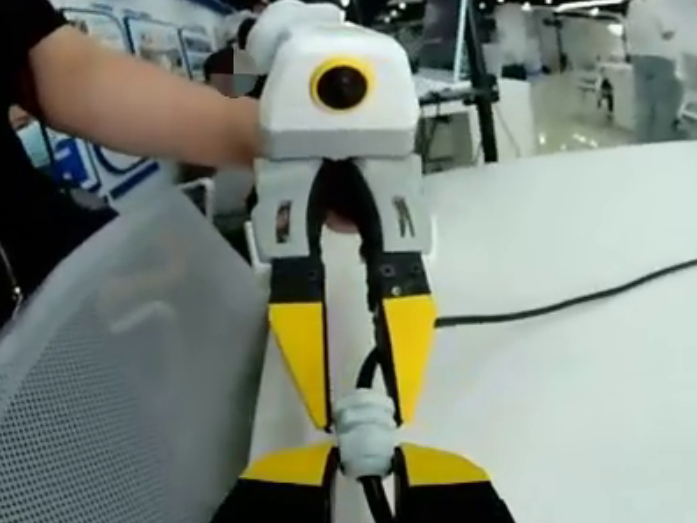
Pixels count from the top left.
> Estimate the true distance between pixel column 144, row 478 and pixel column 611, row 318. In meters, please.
0.36 metres
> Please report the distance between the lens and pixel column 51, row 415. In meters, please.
0.15 metres
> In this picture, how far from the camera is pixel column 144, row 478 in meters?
0.17 metres
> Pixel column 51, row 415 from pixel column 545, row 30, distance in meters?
6.29 metres
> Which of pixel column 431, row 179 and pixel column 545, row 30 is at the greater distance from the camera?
Pixel column 545, row 30
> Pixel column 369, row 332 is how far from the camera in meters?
0.32 metres
